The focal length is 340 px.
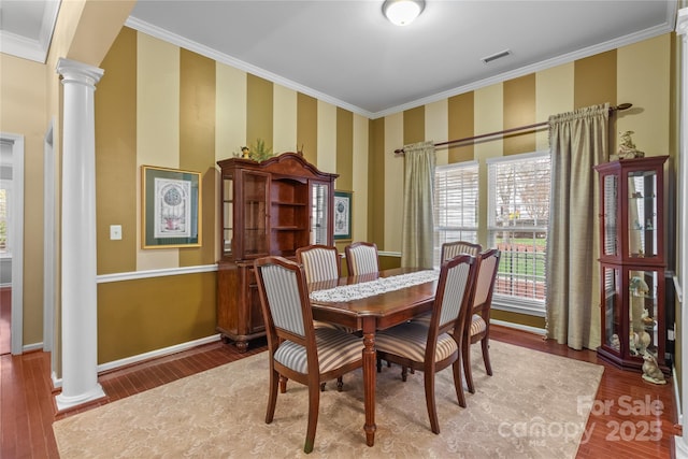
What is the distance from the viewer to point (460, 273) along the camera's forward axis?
2.11m

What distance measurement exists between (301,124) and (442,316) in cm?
325

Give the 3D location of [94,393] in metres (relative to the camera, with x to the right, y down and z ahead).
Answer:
(-1.78, 1.17, 2.40)

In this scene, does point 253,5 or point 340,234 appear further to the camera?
point 340,234

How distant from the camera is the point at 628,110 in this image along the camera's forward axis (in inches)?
126

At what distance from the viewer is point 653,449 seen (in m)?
1.87

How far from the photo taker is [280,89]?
417cm

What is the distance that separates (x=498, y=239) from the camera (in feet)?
13.5

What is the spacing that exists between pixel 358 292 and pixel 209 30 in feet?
9.04

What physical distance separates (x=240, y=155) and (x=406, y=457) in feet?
10.4

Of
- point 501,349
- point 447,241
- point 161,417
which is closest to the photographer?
point 161,417

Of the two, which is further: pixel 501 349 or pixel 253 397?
pixel 501 349

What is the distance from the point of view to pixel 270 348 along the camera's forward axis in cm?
210

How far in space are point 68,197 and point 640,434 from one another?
3943 millimetres

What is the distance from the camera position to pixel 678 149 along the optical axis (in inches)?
98.0

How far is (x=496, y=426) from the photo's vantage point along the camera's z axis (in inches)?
81.2

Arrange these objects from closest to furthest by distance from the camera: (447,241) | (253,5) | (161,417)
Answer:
1. (161,417)
2. (253,5)
3. (447,241)

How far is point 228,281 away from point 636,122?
165 inches

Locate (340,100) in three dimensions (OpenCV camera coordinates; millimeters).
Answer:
(-54, -1859, 4859)

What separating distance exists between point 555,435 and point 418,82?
12.5ft

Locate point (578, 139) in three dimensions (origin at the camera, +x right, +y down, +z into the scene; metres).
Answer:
(2.35, -0.90, 3.37)

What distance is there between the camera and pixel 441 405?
230cm

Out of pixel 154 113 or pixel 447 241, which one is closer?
pixel 154 113
